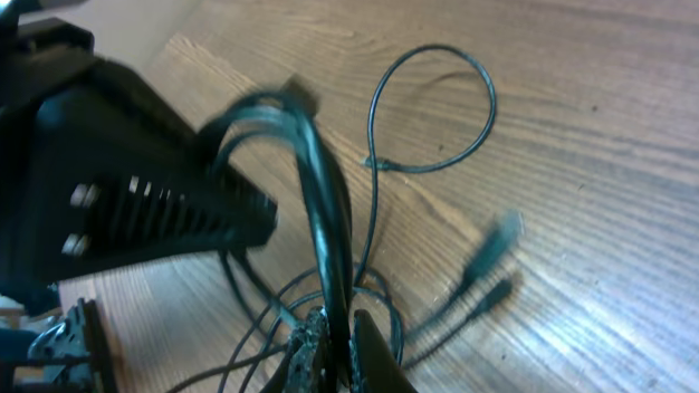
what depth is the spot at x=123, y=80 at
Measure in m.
Around 0.122 m.
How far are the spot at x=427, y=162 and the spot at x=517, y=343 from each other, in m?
Around 0.159 m.
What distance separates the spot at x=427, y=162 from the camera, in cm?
Around 32.3 cm.
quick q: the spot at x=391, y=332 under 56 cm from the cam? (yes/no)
Yes.
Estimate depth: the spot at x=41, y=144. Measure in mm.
Around 93 mm.
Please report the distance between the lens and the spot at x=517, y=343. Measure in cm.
Around 23.5 cm.
